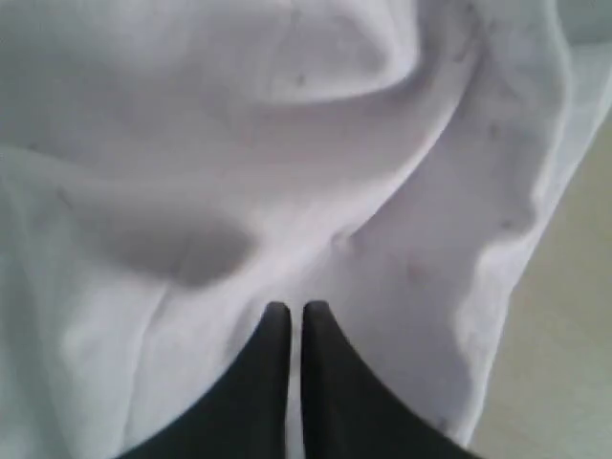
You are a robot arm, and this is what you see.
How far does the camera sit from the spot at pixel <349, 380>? Depth: 8.1 centimeters.
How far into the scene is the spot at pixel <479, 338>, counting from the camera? Roughly 17.3 centimeters.
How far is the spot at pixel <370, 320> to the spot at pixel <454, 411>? They're about 4.9 centimeters apart.
